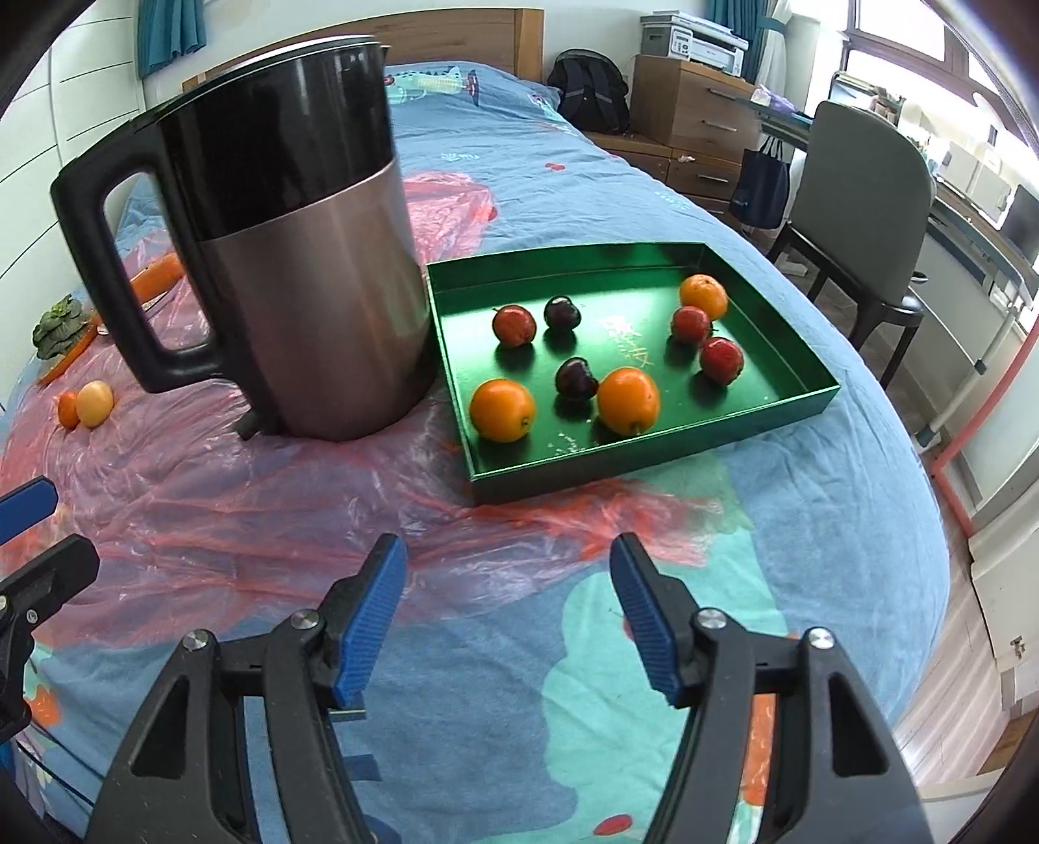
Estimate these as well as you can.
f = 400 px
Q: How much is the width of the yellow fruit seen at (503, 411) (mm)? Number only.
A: 38
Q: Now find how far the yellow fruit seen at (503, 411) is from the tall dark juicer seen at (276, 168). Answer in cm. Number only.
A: 17.4
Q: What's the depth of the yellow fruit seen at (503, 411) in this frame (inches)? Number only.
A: 8.9
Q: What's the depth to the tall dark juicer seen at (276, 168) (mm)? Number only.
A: 119
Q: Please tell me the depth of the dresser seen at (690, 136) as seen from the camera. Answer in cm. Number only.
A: 117.4
